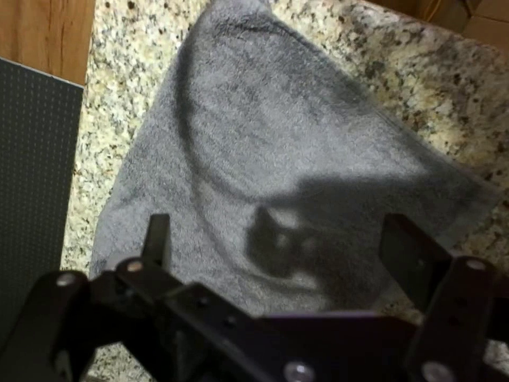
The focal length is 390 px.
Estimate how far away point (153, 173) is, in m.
0.418
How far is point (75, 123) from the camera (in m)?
1.359
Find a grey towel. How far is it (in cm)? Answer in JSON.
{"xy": [275, 163], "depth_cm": 38.8}
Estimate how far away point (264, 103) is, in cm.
36.3
